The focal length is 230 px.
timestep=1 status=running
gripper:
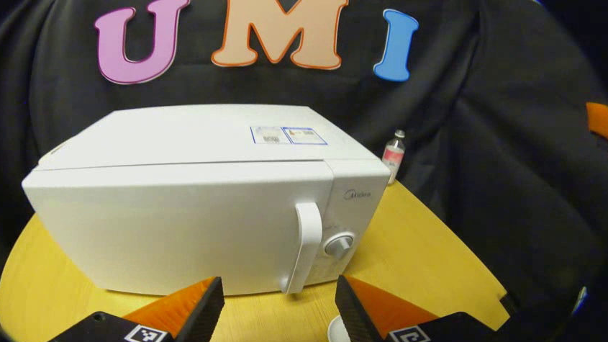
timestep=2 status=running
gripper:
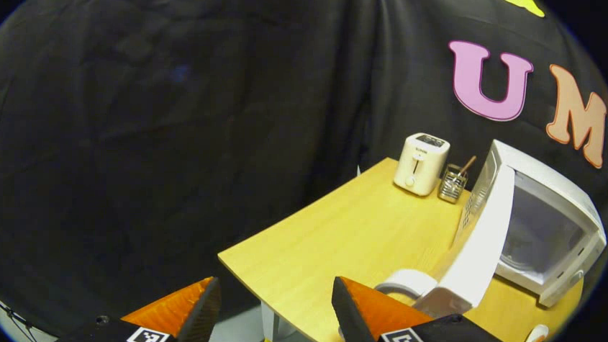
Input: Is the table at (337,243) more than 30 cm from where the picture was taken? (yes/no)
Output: yes
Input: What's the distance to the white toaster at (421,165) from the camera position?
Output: 60.9 cm
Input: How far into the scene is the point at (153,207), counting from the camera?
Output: 41.3 cm
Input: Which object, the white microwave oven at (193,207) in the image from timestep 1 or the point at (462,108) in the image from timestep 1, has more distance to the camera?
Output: the point at (462,108) in the image from timestep 1
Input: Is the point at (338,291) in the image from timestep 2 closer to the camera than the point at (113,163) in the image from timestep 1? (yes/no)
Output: yes
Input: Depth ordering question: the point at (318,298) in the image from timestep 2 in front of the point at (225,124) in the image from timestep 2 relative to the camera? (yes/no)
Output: yes
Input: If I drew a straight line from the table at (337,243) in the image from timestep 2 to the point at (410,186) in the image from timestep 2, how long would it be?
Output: 35.2 cm
